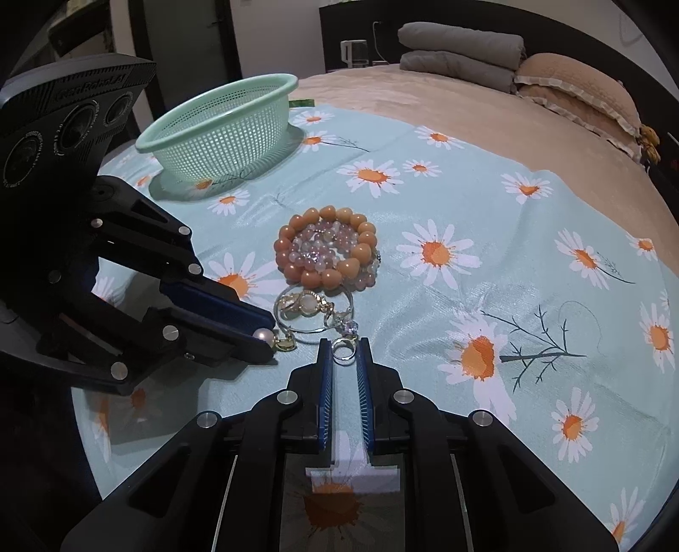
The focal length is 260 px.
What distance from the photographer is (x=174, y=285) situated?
0.341 ft

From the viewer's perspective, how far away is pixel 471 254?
153 millimetres

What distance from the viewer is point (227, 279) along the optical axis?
0.513ft

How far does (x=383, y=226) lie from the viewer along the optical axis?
0.177 m

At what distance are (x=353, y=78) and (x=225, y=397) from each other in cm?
96.1

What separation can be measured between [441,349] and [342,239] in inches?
3.66

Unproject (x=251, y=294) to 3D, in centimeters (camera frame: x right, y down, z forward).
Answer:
(-5.1, 0.7, 14.8)

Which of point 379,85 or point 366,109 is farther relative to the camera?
point 379,85

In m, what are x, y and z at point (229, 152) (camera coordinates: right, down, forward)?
(-0.108, -0.130, 0.220)

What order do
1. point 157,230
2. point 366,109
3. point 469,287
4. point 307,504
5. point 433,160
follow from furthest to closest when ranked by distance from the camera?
point 366,109 → point 433,160 → point 469,287 → point 157,230 → point 307,504

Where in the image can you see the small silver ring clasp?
[345,348]

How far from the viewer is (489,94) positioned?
583 millimetres

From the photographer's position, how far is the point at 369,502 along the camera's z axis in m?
0.075

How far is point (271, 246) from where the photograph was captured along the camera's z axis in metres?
0.174

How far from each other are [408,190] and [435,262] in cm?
8.0

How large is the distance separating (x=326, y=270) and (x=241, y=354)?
0.221 ft

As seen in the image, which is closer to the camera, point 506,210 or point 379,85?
point 506,210

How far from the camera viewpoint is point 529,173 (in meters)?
0.214
